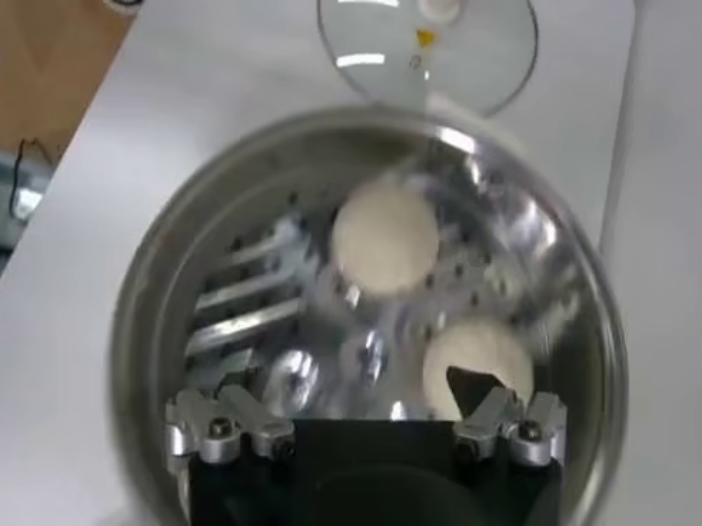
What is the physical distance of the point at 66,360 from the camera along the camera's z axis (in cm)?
43.5

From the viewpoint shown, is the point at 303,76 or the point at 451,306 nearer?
the point at 451,306

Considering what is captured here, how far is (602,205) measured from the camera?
0.57 metres

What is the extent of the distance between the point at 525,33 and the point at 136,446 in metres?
0.61

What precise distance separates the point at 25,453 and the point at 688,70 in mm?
844

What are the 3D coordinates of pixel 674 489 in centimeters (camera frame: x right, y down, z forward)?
(32.4, 22.8, 48.0)

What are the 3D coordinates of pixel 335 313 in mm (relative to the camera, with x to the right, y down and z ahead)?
(-12, 36, 337)

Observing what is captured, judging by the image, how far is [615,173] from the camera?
579mm

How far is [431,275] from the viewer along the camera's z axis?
1.158 ft

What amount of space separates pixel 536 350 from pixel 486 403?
0.18 meters

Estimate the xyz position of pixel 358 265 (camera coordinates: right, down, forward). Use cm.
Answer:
(0.5, 0.2, 33.6)

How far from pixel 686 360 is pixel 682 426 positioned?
0.07 m

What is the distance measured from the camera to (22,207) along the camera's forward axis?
3.333ft

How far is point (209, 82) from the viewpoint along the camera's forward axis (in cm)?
53.0

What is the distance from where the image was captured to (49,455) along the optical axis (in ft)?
1.35

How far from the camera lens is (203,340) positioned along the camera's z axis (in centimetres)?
31.8

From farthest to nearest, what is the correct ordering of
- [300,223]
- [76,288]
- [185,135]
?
[185,135]
[76,288]
[300,223]

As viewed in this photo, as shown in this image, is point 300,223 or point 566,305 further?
point 300,223

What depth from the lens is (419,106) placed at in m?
0.55

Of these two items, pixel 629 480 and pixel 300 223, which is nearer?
pixel 300 223

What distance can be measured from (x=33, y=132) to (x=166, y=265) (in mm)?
1276

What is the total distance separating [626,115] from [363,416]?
52.2cm

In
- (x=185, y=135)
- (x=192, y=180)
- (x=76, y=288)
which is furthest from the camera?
(x=185, y=135)
